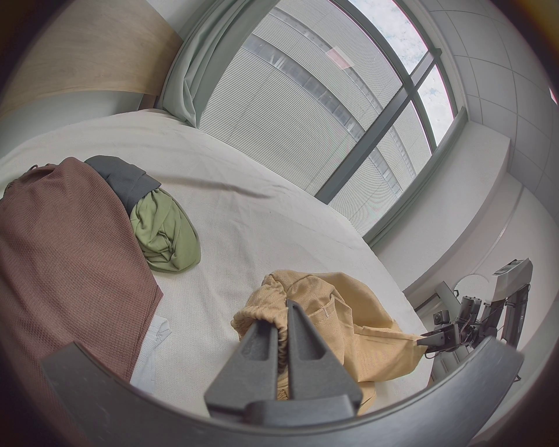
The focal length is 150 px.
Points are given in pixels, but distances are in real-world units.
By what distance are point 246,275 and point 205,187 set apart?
0.852 ft

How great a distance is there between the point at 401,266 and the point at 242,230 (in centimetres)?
202.8

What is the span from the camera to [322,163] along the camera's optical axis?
1.31 metres

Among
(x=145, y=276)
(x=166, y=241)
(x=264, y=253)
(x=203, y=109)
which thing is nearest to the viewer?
(x=145, y=276)

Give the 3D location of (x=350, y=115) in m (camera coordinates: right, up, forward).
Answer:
(0.622, 0.949, 1.068)

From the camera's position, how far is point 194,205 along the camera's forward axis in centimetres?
29.9

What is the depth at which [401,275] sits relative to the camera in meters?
1.46

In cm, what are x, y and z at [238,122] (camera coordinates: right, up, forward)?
(-28.6, 71.5, 92.1)

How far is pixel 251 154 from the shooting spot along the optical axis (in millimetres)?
1092

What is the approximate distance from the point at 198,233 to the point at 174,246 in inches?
3.13

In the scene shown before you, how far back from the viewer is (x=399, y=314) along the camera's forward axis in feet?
1.65

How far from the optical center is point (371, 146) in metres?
1.18

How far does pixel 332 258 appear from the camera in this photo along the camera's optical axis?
526 mm

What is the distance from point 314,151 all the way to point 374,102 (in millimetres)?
790

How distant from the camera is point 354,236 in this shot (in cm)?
111.5

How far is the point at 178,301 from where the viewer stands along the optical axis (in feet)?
0.51

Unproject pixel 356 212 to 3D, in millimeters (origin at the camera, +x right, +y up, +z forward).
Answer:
(912, 133, 1649)

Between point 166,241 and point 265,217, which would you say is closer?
point 166,241

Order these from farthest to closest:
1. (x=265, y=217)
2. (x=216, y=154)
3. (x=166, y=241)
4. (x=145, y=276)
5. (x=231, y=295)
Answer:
(x=216, y=154) > (x=265, y=217) > (x=231, y=295) > (x=166, y=241) > (x=145, y=276)

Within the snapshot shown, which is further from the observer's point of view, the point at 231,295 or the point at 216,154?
the point at 216,154

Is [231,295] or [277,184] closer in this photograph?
[231,295]

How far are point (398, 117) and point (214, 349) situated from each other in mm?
1947

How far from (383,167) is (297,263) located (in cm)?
160.7
